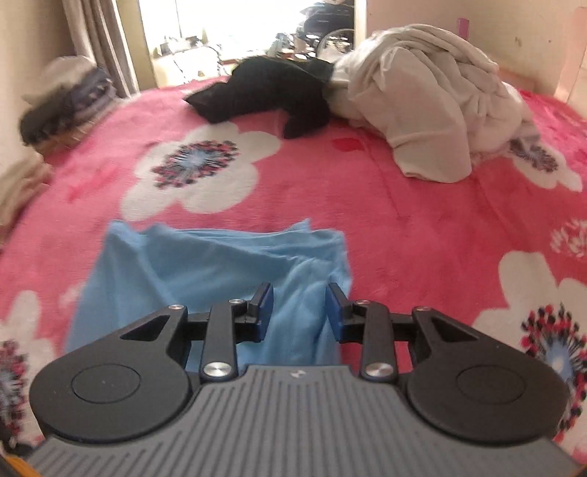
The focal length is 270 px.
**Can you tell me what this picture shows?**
A black two-fingered gripper points toward a light blue piece of clothing spread on a red floral cover, with a black garment and a crumpled off-white cloth farther back.

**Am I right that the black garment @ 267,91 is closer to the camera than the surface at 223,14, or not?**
yes

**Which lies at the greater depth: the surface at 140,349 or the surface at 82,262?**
the surface at 82,262

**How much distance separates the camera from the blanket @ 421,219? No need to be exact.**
263 millimeters

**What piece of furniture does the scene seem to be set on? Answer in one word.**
Bed

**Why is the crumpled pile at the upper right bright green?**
The crumpled pile at the upper right is actually an off-white color, not green.

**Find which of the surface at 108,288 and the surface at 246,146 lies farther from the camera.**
the surface at 246,146

